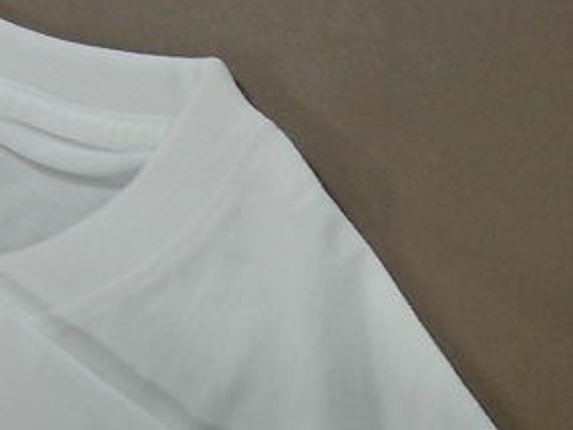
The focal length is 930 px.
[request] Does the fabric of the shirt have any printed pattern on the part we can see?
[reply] No, the visible fabric is plain, with only some soft creases and folds.
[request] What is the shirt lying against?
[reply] The shirt is lying on a plain brown surface.
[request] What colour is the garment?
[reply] White, slightly greyish
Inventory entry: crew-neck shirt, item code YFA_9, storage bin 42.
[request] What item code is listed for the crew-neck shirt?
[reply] The item code listed for the shirt is YFA_9.
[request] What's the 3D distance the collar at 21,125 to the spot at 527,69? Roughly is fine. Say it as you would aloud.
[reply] Fourteen centimetres
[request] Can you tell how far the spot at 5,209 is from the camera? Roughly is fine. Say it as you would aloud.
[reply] Twenty-seven centimetres
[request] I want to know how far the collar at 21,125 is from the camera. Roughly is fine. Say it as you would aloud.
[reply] Twenty-eight centimetres
